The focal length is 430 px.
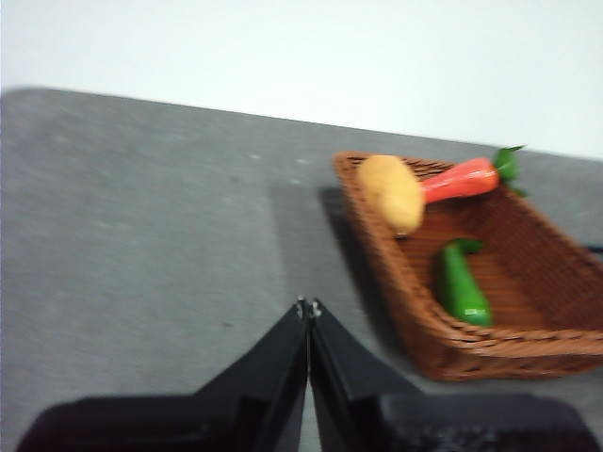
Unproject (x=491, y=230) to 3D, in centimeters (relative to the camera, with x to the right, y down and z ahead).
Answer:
(19.2, 0.4, 45.2)

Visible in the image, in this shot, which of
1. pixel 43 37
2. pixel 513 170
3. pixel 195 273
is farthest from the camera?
pixel 43 37

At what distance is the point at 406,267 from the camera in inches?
11.40

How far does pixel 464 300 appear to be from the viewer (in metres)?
0.310

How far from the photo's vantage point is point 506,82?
771mm

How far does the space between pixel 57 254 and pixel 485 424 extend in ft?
1.141

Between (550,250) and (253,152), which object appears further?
(253,152)

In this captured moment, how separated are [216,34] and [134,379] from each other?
56.2 cm

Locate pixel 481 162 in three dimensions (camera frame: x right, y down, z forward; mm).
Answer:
(189, -70, 468)

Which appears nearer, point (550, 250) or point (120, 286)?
point (120, 286)

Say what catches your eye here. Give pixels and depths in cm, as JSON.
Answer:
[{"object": "brown wicker basket", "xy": [443, 349], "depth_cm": 25.8}, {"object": "glossy green pepper", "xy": [461, 283], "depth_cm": 32.6}]

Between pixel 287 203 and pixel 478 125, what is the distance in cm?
51.0

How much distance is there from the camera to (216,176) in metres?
0.497

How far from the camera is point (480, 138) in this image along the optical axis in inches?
32.60

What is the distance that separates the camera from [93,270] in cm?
32.1

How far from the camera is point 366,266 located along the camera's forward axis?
397mm

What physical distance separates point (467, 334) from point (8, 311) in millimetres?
283

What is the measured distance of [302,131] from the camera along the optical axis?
0.708 metres
